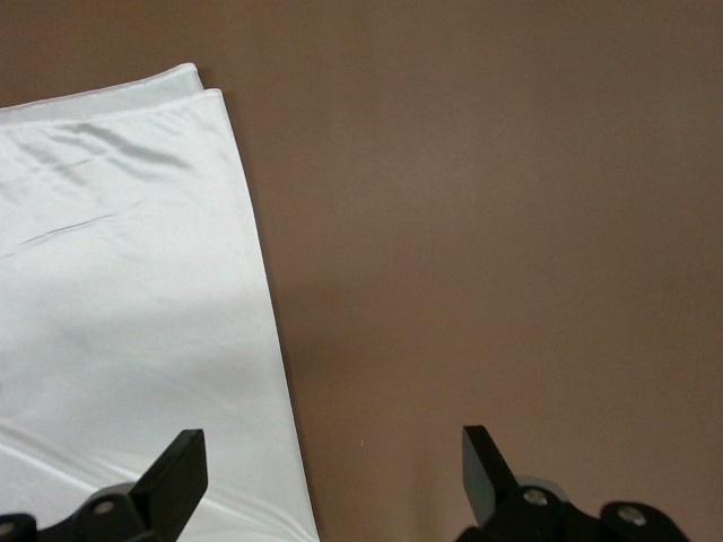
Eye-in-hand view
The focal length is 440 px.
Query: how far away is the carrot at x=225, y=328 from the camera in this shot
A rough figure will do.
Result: carrot not found
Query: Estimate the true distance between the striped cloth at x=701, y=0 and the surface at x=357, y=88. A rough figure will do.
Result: not found
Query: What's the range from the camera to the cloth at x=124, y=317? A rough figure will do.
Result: approximately 62 centimetres
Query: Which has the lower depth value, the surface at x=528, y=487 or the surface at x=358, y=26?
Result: the surface at x=528, y=487
